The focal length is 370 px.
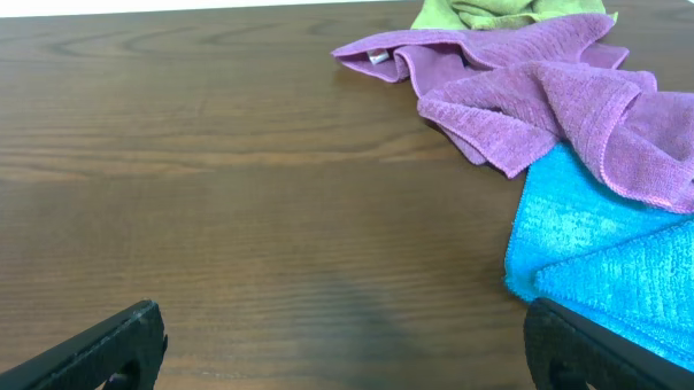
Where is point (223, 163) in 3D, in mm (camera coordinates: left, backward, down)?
(106, -317, -27)

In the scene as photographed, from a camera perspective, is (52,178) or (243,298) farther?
(52,178)

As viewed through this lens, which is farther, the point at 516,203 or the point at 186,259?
the point at 516,203

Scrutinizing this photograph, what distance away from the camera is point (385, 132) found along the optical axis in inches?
13.59

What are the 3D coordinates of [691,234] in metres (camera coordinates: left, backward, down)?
(-0.223, -0.245, 0.026)

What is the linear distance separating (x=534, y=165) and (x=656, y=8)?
0.43m

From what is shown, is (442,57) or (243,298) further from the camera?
(442,57)

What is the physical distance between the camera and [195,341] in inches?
8.52

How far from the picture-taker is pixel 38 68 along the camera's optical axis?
0.42 meters

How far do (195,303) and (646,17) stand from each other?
0.65 metres

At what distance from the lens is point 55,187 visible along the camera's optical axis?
11.66 inches

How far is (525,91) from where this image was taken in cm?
31.1

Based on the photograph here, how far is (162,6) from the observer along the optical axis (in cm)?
54.2

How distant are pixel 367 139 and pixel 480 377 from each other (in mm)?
209

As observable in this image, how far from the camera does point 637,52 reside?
447 mm

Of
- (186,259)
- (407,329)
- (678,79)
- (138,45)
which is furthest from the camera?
(138,45)

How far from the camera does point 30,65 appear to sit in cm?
42.3

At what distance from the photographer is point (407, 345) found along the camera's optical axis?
0.22 meters

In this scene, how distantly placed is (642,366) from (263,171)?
280 mm

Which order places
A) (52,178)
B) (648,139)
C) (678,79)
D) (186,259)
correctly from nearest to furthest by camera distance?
(186,259)
(648,139)
(52,178)
(678,79)

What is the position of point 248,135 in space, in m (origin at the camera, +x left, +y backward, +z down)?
(0.091, -0.342, -0.055)

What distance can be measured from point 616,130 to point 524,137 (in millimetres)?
61
